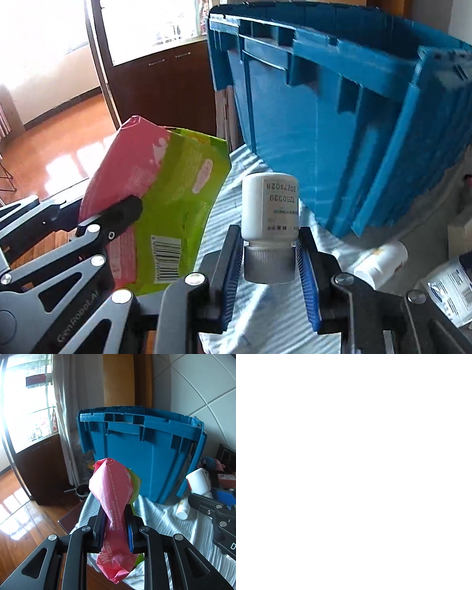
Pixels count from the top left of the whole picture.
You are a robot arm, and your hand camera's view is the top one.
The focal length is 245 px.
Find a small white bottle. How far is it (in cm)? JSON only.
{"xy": [269, 208], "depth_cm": 10.8}
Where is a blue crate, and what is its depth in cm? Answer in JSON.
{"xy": [346, 125], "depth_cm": 22.0}
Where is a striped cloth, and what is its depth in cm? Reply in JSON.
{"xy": [279, 346], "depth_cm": 22.6}
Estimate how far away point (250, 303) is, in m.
0.268
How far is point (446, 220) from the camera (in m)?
0.340
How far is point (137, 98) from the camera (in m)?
1.282
